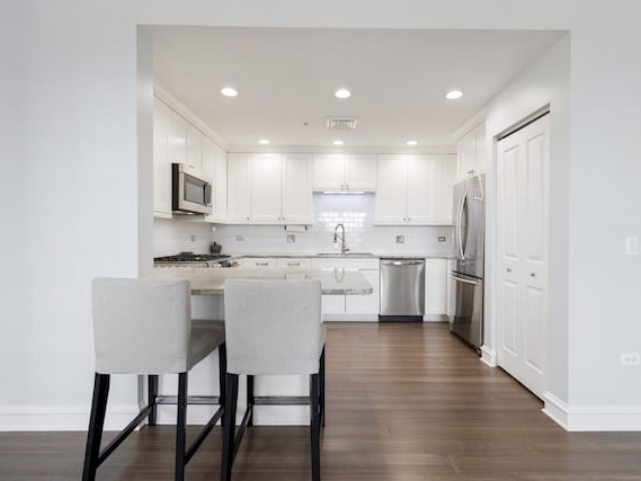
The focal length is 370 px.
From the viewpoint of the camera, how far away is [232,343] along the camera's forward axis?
1630 millimetres

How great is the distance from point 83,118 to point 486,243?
3184mm

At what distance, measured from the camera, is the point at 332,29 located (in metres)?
2.22

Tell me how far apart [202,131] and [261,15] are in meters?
2.22

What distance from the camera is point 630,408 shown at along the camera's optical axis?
7.07 feet

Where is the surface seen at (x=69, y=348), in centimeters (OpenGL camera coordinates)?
(-149, -64, -222)

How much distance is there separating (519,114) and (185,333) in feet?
8.99

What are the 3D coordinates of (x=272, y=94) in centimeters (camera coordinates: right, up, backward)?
(-42, 129, -324)

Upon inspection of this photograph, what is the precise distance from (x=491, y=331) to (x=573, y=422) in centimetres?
113

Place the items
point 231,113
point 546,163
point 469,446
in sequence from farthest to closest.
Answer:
point 231,113 > point 546,163 > point 469,446

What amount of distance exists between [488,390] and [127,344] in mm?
2476

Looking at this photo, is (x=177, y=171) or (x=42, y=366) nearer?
(x=42, y=366)

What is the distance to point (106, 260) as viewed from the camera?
7.25 feet

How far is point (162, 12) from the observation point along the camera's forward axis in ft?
7.22

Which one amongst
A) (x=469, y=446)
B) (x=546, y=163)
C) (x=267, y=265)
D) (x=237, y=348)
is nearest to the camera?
(x=237, y=348)

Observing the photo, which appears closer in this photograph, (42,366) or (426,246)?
(42,366)

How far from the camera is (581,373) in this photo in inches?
85.2

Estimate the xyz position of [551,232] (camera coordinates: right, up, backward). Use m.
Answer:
(1.49, 0.05, -2.33)

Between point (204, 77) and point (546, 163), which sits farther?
point (204, 77)

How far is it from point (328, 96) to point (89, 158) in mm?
1965

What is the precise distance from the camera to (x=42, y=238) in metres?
2.21

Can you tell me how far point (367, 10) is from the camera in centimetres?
220

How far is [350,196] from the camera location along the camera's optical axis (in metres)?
5.54
